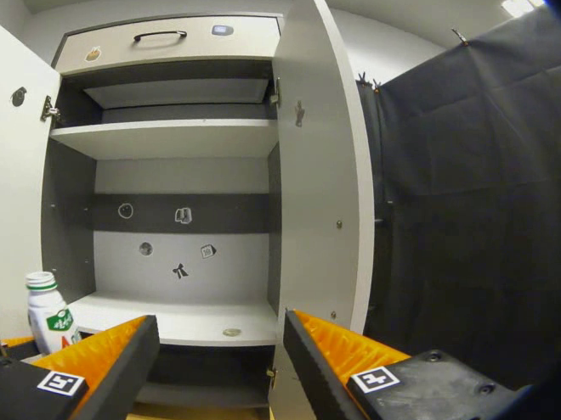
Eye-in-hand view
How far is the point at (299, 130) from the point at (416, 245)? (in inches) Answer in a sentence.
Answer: The point at (416, 245) lies at a distance from the point at (299, 130) of about 37.9 in.
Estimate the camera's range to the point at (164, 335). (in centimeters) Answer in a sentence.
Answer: Measured from the camera, the point at (164, 335) is 43.7 cm away.
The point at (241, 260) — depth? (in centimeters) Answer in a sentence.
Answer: The point at (241, 260) appears at a camera distance of 75.2 cm.
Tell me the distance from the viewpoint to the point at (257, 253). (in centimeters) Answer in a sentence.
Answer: Measured from the camera, the point at (257, 253) is 76.2 cm away.
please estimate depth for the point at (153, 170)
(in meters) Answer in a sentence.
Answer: The depth of the point at (153, 170) is 0.702 m.
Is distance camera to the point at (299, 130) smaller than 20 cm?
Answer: No.
